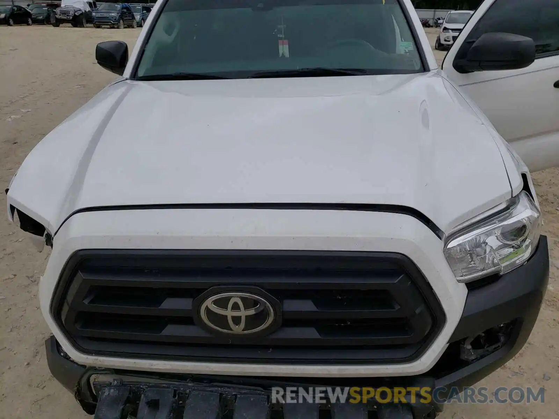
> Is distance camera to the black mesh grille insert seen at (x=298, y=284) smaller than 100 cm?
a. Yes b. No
b
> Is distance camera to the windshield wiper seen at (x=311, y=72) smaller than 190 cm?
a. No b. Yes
a
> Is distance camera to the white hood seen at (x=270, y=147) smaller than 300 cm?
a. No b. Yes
b
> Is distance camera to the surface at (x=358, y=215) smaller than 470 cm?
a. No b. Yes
b
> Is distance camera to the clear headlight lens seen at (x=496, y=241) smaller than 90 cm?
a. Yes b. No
b
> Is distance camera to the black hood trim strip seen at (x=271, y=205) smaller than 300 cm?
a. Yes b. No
a
